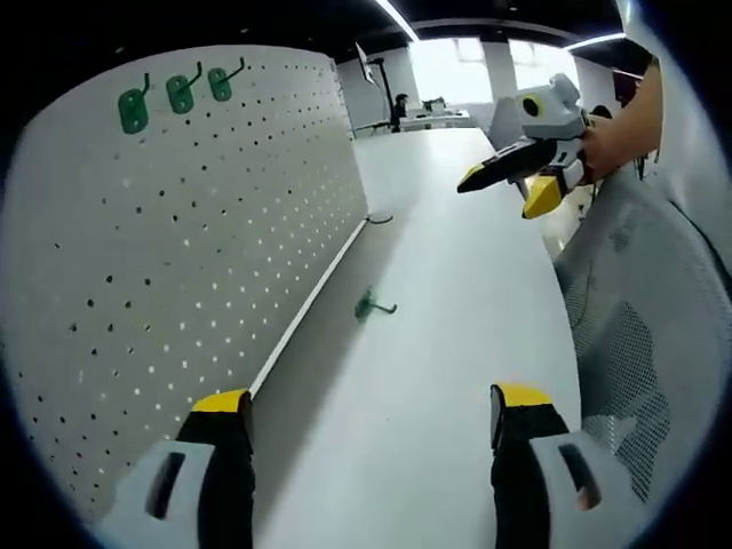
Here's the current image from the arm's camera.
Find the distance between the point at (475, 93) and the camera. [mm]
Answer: around 3687 mm
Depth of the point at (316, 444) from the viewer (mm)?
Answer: around 190 mm
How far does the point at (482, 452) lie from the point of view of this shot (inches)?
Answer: around 6.0 in
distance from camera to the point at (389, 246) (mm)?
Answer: around 419 mm
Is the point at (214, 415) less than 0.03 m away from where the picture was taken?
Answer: no
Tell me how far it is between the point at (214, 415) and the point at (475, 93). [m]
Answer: around 5.928 m
